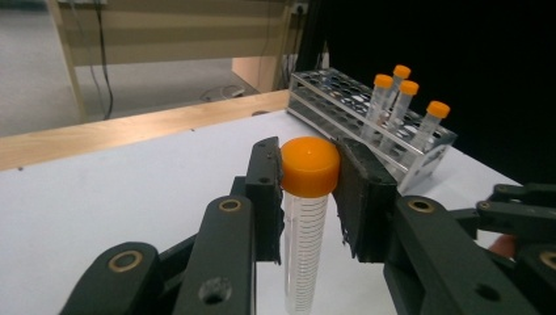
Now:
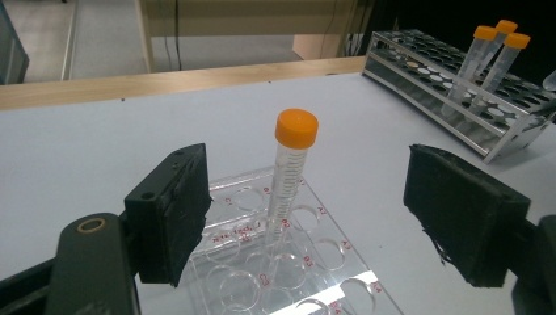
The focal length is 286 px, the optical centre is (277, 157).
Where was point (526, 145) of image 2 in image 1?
[430, 173]
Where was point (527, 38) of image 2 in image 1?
[416, 86]
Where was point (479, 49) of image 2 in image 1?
[380, 94]
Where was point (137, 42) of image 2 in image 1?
[60, 69]
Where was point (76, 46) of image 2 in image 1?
out of view
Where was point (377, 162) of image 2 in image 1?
hidden
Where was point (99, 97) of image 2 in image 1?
out of view
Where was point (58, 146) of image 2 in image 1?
out of view
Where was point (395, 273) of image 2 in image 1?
out of view
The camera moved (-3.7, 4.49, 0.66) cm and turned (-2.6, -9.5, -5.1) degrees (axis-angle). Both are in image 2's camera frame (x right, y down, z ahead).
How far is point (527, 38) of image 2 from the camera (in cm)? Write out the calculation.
In image 1: (416, 86)
Lens distortion: small
Corrected for the turn = (416, 86) rotated by (2.6, 9.5, 5.1) degrees = (490, 80)
Shift in y = 80 − 38 = 42 px
Pixels from centre = 80 − 157 = -77 px
Depth = (focal length × move down − pixels from centre × move ahead) ÷ shift = (286 × 4.49 − (-77) × 0.66) ÷ 42 = (1284.14 − (-50.82)) ÷ 42 = 1334.96 ÷ 42 = 31.8 cm
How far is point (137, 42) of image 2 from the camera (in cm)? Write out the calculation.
In image 1: (60, 69)
Lens distortion: small
Corrected for the turn = (60, 69) rotated by (2.6, 9.5, 5.1) degrees = (132, 49)
Shift in y = 49 − 42 = 7 px, too small to triangulate
Depth ≈ 208.0 cm
